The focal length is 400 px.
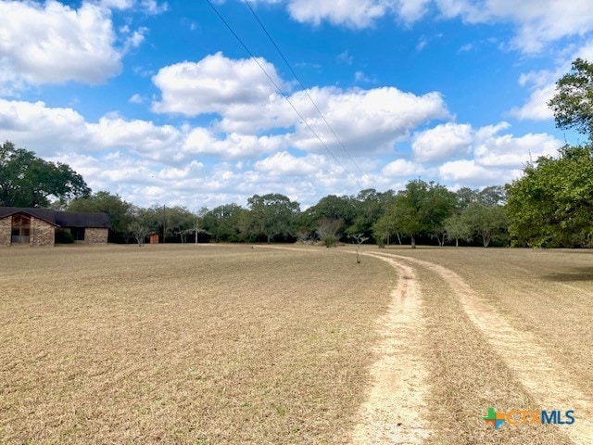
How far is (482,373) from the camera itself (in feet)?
19.3

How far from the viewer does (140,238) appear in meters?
65.1

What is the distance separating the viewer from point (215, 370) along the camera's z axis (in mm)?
5914

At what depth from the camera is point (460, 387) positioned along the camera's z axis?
533 centimetres

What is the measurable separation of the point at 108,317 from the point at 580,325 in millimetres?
10940

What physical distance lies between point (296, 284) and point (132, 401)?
1170cm

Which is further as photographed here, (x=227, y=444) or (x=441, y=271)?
(x=441, y=271)

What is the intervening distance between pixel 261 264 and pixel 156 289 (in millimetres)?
11798

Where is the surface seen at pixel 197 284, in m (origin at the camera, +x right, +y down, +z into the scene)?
(-3.94, 2.46, 15.90)

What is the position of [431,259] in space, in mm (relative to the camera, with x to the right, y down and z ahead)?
(11383, 3090, 33625)

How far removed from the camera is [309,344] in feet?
24.3

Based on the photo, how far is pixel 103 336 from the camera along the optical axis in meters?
7.73

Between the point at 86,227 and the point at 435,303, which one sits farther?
the point at 86,227

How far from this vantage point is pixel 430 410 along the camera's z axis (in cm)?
462

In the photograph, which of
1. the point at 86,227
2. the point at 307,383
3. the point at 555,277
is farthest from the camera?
the point at 86,227

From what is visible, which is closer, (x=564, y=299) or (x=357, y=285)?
(x=564, y=299)

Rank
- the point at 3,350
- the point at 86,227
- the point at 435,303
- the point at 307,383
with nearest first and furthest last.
1. the point at 307,383
2. the point at 3,350
3. the point at 435,303
4. the point at 86,227

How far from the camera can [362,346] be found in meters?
7.33

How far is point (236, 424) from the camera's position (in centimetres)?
424

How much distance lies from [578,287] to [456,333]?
10567mm

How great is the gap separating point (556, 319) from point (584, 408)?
5.91 meters

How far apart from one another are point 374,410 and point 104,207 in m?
78.1

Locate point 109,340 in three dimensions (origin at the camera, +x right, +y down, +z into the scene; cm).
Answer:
(-351, 222, 748)
